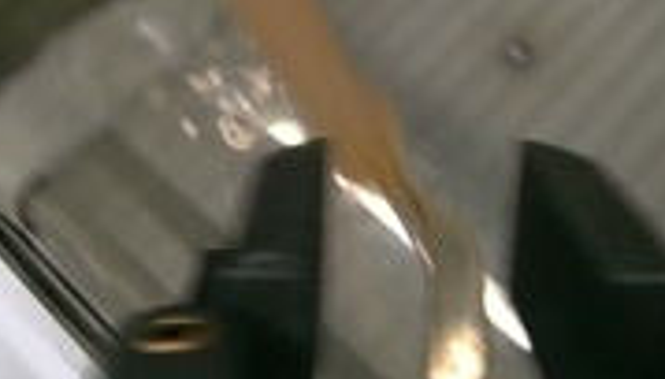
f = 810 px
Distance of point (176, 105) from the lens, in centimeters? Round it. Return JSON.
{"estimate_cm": 23}
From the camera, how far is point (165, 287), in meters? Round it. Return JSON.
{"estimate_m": 0.21}
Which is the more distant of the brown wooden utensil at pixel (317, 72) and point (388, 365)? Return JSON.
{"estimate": "brown wooden utensil at pixel (317, 72)"}
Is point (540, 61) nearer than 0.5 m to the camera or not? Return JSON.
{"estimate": true}
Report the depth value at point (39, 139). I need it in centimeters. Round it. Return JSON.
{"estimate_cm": 23}
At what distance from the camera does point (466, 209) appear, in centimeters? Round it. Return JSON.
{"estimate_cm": 21}
